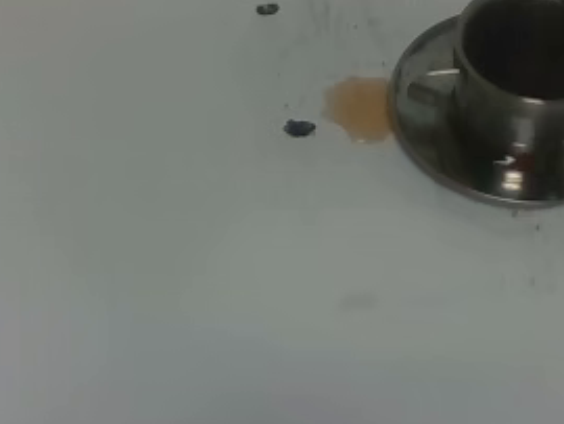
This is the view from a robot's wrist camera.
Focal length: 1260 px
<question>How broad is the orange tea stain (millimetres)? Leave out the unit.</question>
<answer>23</answer>
